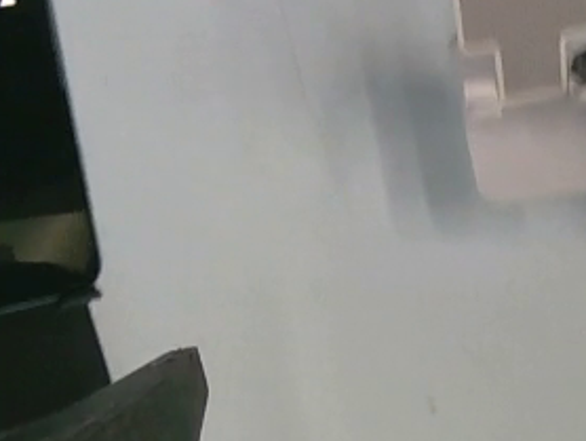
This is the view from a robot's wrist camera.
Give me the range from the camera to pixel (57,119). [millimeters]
315 mm
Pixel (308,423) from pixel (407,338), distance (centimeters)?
7.0 cm
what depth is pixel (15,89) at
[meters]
0.307 m
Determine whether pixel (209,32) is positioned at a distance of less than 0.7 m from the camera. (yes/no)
Yes
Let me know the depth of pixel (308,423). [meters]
0.397 m
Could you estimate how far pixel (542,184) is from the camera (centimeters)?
40.1 cm
